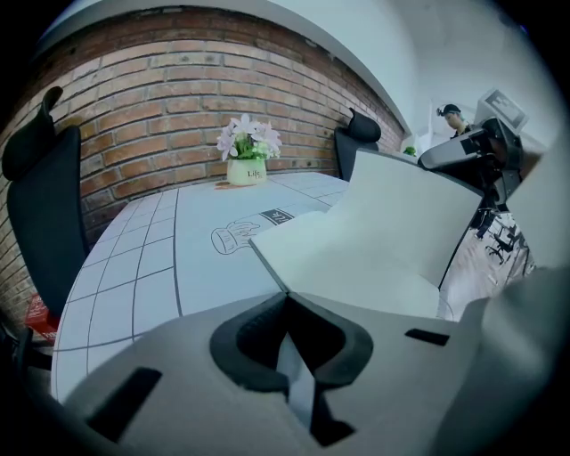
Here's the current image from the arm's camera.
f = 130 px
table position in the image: (209, 218)
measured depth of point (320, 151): 70.3 cm.
